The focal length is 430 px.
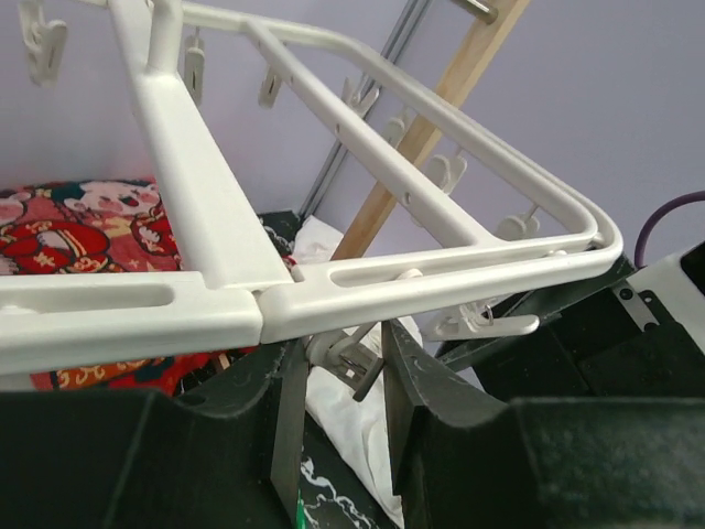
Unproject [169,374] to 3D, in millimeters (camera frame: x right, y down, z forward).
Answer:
(-213, 121, 492)

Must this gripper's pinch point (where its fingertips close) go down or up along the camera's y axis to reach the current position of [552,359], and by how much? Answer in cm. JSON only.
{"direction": "down", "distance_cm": 3.0}

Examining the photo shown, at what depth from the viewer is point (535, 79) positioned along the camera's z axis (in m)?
0.720

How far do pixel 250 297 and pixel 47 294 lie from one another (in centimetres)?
4.2

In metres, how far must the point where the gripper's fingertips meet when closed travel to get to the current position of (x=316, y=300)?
0.043

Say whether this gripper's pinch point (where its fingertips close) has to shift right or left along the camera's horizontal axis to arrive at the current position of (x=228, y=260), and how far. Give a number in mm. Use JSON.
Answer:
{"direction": "left", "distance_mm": 31}

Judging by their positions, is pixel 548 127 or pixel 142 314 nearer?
pixel 142 314

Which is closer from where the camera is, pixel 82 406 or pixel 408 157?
pixel 82 406

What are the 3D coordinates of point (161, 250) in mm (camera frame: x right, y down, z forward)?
(-236, -22, 525)

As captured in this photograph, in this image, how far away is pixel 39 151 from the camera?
0.548 metres

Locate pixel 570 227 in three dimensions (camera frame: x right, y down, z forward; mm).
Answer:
(103, -20, 204)

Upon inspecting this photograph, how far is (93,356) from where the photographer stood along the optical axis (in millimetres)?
87

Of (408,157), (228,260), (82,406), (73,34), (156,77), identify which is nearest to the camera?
(82,406)

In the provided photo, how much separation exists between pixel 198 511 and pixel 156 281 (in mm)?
67

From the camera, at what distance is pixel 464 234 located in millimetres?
163

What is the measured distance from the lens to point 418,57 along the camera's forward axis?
854 millimetres

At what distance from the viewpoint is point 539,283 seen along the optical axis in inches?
6.47

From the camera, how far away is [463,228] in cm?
16.6

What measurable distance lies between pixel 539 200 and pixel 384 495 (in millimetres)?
536

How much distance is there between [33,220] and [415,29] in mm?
739

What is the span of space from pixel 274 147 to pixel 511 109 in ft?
1.481

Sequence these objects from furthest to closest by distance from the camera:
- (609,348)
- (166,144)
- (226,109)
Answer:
1. (226,109)
2. (609,348)
3. (166,144)

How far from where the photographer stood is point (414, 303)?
0.412 ft

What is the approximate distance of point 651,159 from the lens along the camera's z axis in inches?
25.64

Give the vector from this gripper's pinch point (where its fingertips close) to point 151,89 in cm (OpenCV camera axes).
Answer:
(-7.8, -9.0, 1.9)

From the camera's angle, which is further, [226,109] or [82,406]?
[226,109]

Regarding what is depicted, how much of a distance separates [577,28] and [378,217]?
0.550 m
